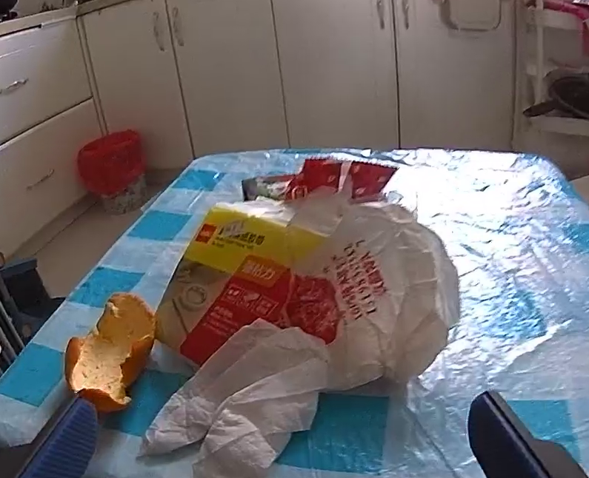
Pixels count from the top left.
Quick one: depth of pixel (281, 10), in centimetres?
125.8 cm

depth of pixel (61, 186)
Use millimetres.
1426 mm

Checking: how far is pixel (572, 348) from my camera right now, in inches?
9.9 in

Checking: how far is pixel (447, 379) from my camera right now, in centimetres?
25.0 cm

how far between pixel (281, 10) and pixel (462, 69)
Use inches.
22.0 in

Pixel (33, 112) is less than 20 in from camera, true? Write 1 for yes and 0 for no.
0

